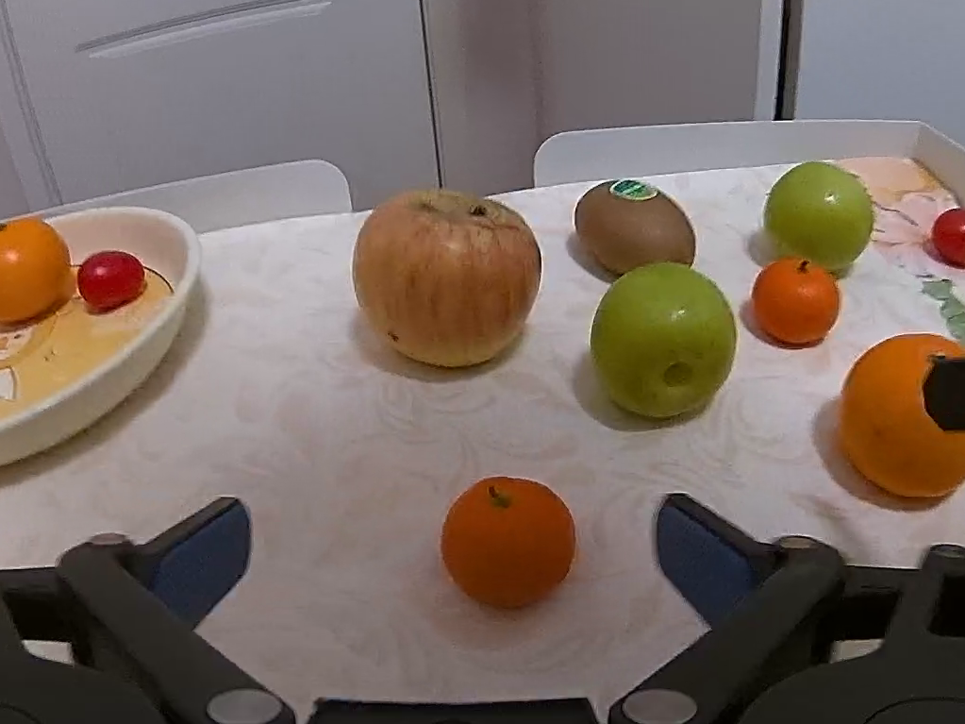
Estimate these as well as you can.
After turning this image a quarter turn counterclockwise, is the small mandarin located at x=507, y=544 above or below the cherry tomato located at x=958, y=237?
below
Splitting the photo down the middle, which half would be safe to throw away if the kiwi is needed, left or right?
left
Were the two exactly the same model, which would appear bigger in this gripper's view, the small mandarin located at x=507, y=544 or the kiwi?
the small mandarin
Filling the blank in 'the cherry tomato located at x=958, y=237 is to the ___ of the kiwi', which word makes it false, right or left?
left
